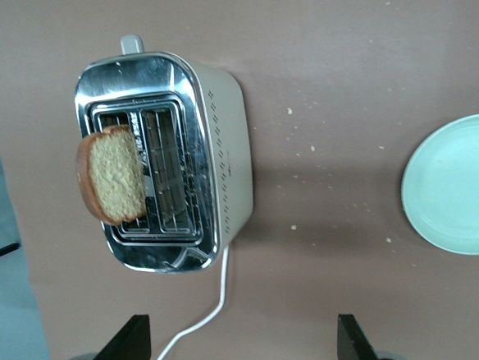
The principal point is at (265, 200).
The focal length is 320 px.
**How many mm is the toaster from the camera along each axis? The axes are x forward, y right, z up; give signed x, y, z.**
(323, -85, 96)

